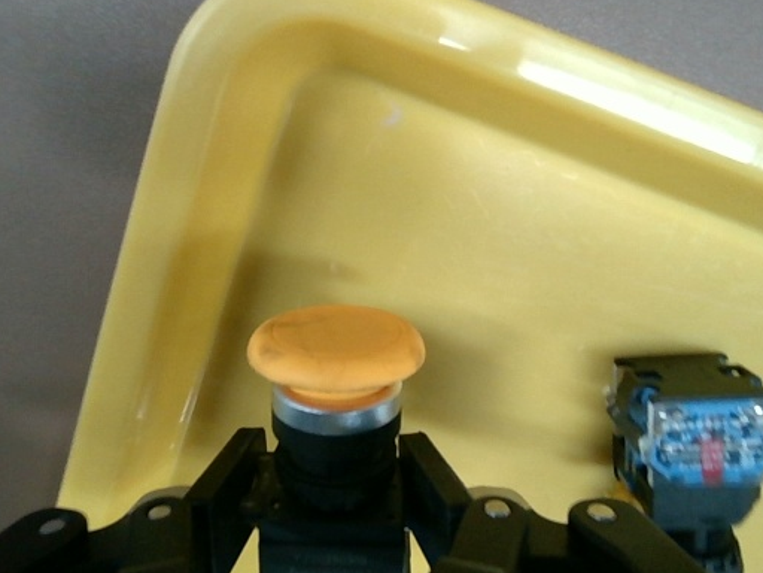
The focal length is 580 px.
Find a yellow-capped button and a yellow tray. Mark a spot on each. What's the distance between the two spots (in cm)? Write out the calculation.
Yellow-capped button: at (334, 360), depth ≈ 12.1 cm
Yellow tray: at (203, 154), depth ≈ 14.1 cm
Gap in the image plane ≈ 5.7 cm
Depth gap = 14.1 − 12.1 = 2.0 cm
Straight-line distance = √(gap in the image plane² + depth gap²) = √(5.7² + 2.0²) = 6.0 cm
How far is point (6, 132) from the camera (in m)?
0.169
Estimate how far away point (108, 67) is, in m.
0.163
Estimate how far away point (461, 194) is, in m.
0.167
